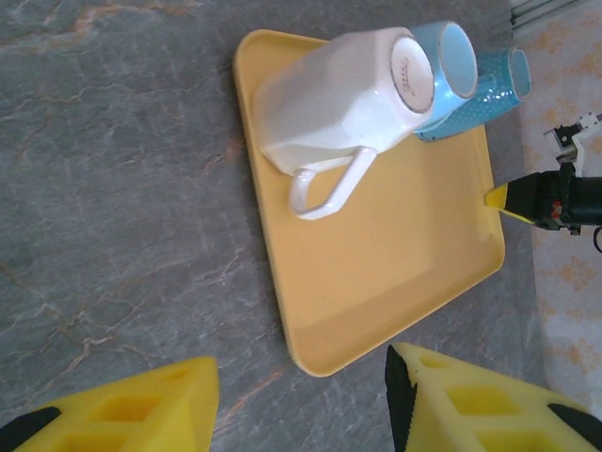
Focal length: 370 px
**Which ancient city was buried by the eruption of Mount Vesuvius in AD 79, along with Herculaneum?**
Pompeii was buried by that eruption.

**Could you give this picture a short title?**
Robot Grippers and a Crockery Tray

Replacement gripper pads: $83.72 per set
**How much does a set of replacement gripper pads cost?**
$83.72 per set

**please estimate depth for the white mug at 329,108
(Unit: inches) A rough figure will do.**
It's 9 inches away.

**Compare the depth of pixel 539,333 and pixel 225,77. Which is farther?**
It would be pixel 539,333.

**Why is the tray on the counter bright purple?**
The tray isn't purple; it's a yellowish-orange colour.

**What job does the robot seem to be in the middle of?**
It seems to be handling a tray that has dishes lying on it, perhaps to move or tidy them.

